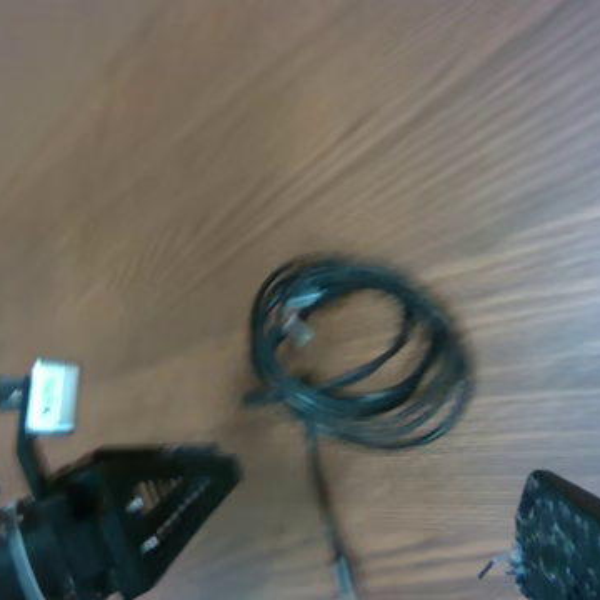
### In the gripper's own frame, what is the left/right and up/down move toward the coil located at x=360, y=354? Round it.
right by 7 centimeters, down by 12 centimeters

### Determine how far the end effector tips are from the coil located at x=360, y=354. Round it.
29 centimeters

